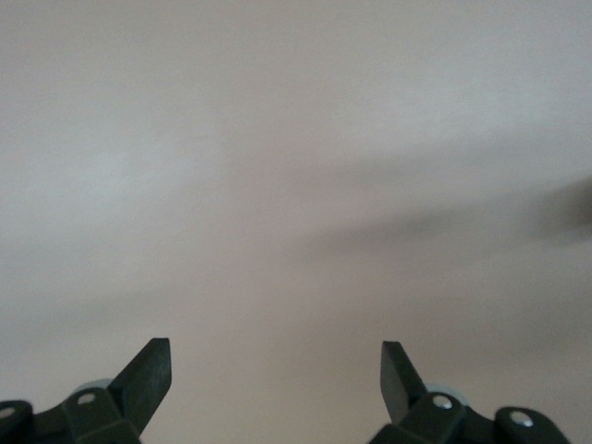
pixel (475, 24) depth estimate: 43.7 cm
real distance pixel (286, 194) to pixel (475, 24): 31.4 cm
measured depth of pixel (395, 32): 42.9 cm
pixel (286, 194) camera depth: 44.6 cm
